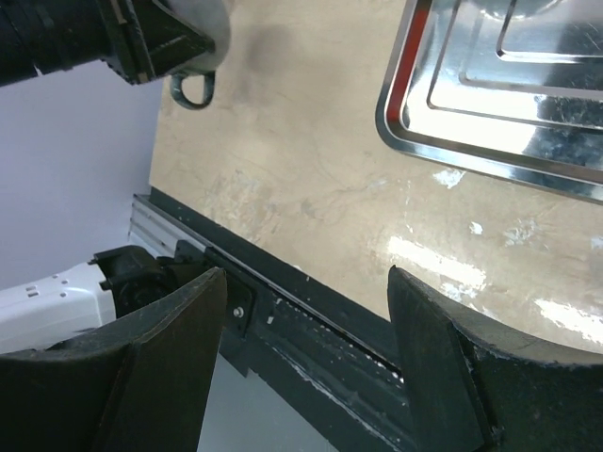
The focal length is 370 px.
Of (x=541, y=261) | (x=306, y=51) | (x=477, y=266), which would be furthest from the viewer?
(x=306, y=51)

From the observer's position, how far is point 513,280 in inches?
10.74

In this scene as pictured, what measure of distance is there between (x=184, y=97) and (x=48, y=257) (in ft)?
1.47

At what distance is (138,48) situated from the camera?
0.31 metres

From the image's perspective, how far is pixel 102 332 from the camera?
0.08 m

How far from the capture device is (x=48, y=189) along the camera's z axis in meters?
0.61

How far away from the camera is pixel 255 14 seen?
472 millimetres

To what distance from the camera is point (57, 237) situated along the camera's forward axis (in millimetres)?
647

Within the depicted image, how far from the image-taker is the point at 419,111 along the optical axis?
0.32 metres

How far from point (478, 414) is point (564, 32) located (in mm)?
286

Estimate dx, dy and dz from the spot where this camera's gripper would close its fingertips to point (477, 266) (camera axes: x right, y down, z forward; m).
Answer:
(0.134, 0.009, 0.141)

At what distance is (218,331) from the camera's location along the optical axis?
136 millimetres

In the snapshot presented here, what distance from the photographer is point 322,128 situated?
1.303 feet

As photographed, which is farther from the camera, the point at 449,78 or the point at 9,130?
the point at 9,130

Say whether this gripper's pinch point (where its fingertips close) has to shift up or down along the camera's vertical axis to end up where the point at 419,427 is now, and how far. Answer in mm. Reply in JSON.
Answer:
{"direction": "down", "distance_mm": 39}

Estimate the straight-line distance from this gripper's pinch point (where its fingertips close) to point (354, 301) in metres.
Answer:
0.23

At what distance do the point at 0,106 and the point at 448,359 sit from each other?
69.6 centimetres

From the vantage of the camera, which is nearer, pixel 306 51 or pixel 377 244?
pixel 377 244

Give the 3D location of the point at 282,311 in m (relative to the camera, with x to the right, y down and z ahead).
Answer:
(-0.032, 0.094, 0.437)

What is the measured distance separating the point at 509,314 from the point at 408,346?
200mm

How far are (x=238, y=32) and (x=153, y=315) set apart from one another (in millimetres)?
499

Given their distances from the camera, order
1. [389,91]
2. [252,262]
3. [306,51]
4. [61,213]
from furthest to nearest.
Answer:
1. [61,213]
2. [252,262]
3. [306,51]
4. [389,91]

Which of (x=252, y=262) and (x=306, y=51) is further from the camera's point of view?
(x=252, y=262)

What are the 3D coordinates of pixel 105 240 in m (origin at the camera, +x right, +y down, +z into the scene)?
(-0.391, 0.017, 0.705)

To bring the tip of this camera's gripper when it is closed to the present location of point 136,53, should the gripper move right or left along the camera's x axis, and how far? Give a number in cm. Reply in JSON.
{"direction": "left", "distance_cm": 14.4}

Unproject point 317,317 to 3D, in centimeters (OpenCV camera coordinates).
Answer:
(1.0, 9.4, 40.5)
